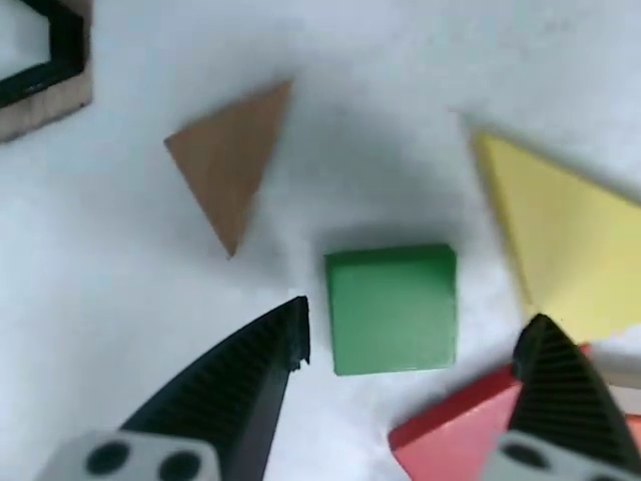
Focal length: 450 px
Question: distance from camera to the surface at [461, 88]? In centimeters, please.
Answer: I'd estimate 11.2 cm.

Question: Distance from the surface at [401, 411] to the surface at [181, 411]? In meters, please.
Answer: Around 0.083 m, point to point.

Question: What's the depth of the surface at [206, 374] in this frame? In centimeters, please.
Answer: I'd say 9.4 cm.

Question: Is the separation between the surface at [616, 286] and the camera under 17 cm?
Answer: yes

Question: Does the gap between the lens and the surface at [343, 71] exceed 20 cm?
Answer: no

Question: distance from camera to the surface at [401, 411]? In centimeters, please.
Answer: Estimated at 14.6 cm.

